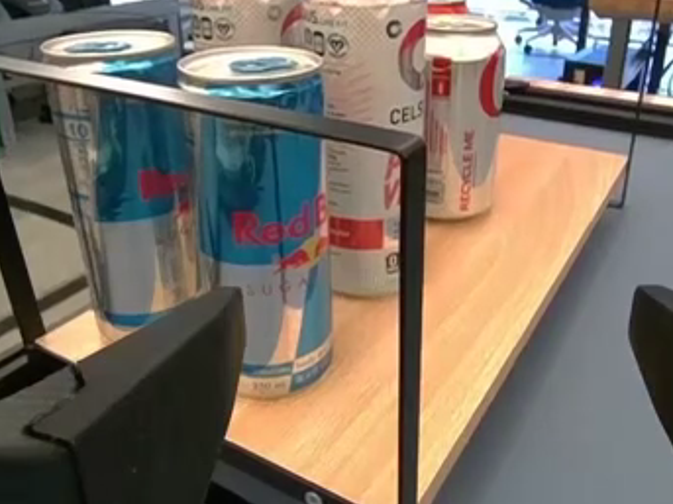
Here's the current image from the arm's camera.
Prompt: If the arm must stay on the far side of the white can located at (462, 40) from the slim blue can located at (126, 150), which side of the white can located at (462, 40) should it be on, left or right?
Response: right

Prompt: If the white can located at (462, 40) and the slim blue can located at (126, 150) were towed in a line straight toward the camera, would the slim blue can located at (126, 150) be in front?
Response: yes

Prompt: For the slim blue can located at (126, 150) to have a smaller x coordinate than the white can located at (462, 40), which way must the x-axis increase across the image: right or left?
Response: right

Prompt: If the white can located at (462, 40) and the slim blue can located at (126, 150) swapped places, would the white can located at (462, 40) look bigger to the camera afterward?
Response: yes

